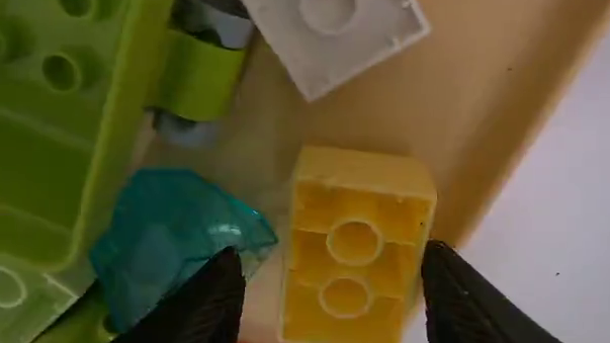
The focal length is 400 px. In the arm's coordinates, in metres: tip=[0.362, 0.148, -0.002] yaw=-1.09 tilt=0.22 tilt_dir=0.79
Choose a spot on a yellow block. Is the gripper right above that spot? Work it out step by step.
Yellow block: pixel (355, 271)
Going straight down, the gripper lands at: (334, 265)
Gap right in the picture ≈ 0.005 m
Gap up in the picture ≈ -0.001 m
Picture right, in the arm's axes = (cos(yaw), sin(yaw)) = (cos(-1.09), sin(-1.09)) = (0.462, -0.887)
Picture up, in the arm's axes = (-sin(yaw), cos(yaw)) = (0.887, 0.462)
Move = gap right · picture right + gap up · picture up = 0.005 · (0.462, -0.887) + (-0.001) · (0.887, 0.462) = (0.001, -0.005) m
New position = tip + move = (0.362, 0.148) + (0.001, -0.005) = (0.363, 0.143) m
Distance to move = √(0.001² + (-0.005)²) = 0.005 m
Lined up (within 0.02 m)? 0.005 < 0.02, so yes
